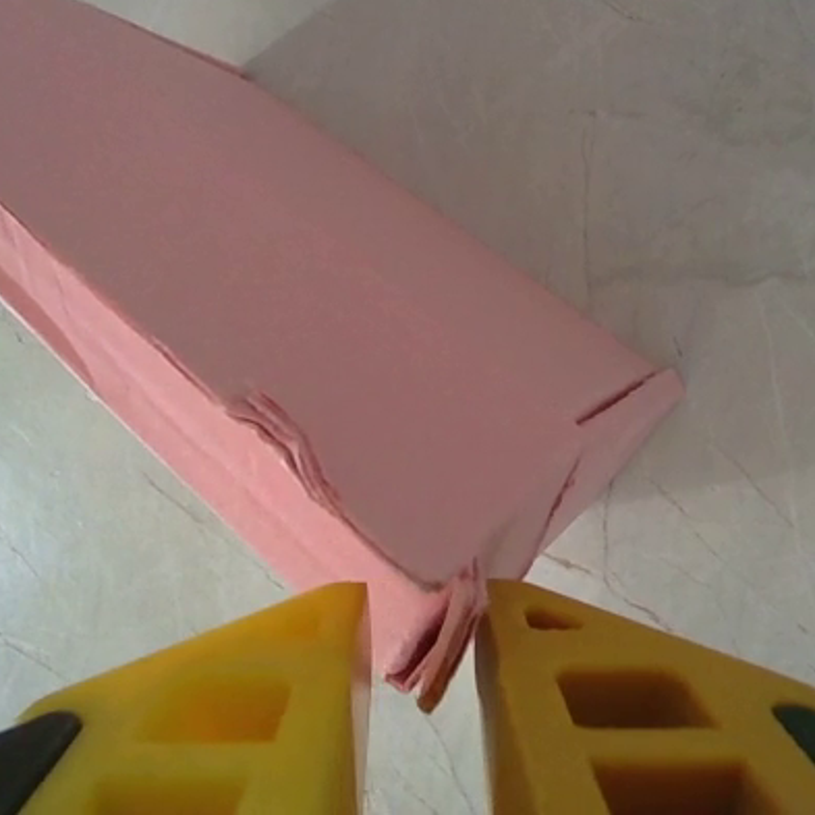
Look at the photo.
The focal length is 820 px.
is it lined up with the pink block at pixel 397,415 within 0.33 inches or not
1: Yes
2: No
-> 2
